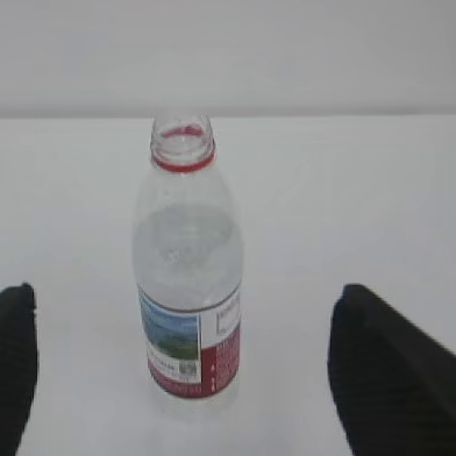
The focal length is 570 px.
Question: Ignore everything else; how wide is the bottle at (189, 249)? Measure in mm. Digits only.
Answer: 60

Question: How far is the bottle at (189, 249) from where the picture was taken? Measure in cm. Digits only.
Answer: 29.7

